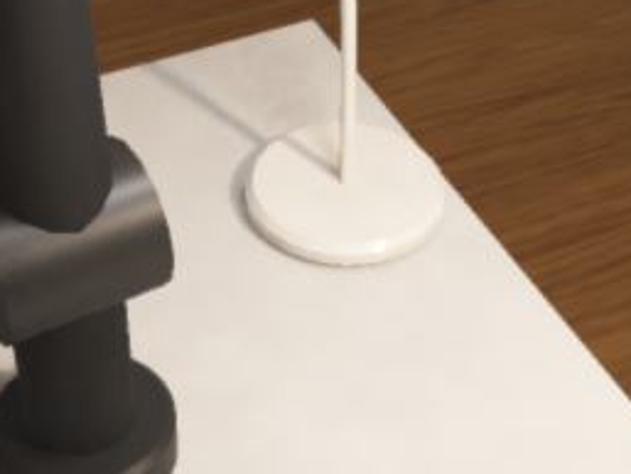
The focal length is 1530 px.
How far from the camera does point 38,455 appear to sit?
0.79 metres

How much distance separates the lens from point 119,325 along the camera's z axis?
0.75m

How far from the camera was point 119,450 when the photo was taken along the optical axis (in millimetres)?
798

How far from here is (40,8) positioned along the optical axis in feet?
2.05

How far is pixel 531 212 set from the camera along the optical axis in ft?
6.64

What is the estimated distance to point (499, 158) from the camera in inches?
82.86
